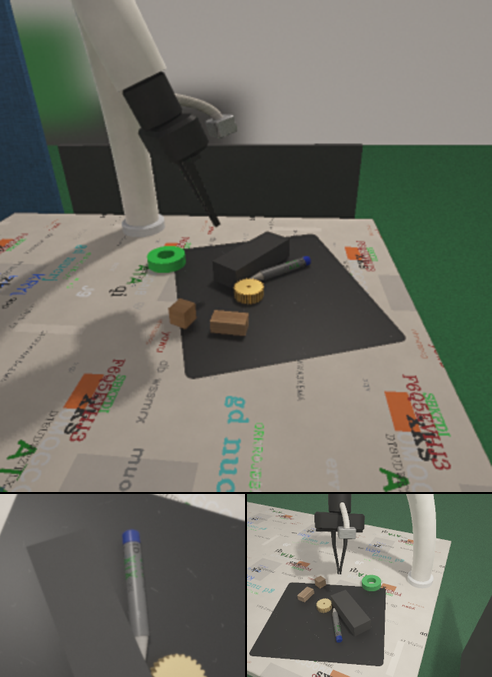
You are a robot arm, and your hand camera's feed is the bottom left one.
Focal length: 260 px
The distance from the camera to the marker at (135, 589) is 9.1 in.
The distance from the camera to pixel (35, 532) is 9.9 in.
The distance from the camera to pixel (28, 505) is 10.3 in.
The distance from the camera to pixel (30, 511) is 10.2 in.
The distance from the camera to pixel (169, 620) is 9.6 in.
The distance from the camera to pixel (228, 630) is 9.8 in.
